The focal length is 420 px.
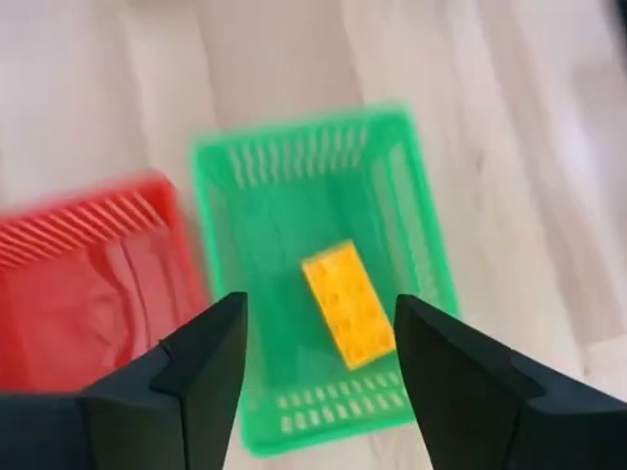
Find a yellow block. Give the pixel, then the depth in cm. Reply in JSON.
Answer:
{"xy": [348, 303], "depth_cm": 24.4}

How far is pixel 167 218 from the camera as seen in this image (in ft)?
0.804

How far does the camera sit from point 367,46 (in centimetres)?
29.1

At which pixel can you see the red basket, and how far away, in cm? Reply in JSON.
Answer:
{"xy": [20, 307], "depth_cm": 23.9}

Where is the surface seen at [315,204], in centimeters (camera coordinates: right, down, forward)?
(0.1, -1.9, 26.9)

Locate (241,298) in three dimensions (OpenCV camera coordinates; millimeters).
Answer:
(-17, 15, 100)

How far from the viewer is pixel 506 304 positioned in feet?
0.905

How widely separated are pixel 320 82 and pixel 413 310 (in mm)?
224

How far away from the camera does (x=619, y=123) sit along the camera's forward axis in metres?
0.302

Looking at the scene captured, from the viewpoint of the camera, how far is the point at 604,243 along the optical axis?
290 mm

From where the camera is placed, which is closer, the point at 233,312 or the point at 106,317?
the point at 233,312

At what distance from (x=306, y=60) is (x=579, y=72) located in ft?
0.624

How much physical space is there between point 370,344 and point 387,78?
17.4 centimetres

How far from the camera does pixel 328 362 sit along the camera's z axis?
0.256m

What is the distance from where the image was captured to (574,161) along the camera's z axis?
0.967 ft

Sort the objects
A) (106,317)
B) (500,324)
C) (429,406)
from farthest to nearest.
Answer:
(500,324) > (106,317) > (429,406)

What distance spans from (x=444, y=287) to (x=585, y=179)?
0.148 metres

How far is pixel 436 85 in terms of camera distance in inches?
11.49

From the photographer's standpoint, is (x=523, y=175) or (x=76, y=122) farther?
(x=523, y=175)
